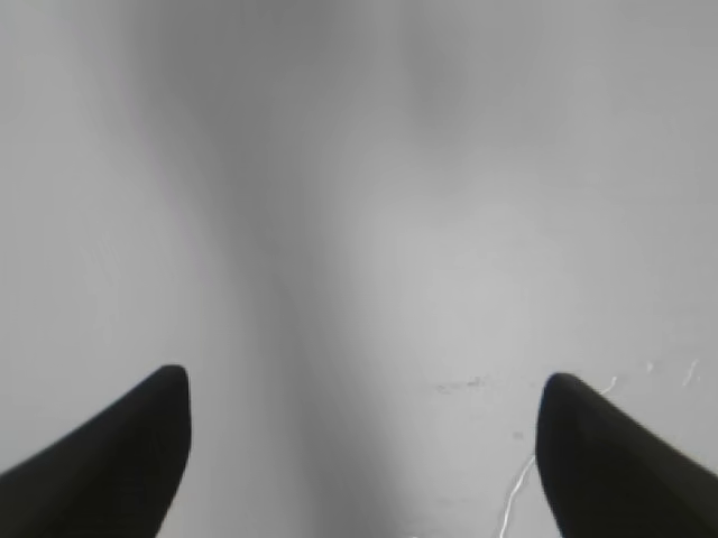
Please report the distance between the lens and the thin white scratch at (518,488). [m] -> Its depth is about 0.256m.
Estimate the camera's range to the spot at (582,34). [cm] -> The spot at (582,34) sits about 20.7cm away.
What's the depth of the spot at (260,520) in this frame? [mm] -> Depth: 274mm.
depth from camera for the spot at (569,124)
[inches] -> Roughly 8.5in.
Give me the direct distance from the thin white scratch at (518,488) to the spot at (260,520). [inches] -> 4.9in or so.
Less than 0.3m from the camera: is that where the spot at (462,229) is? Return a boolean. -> True
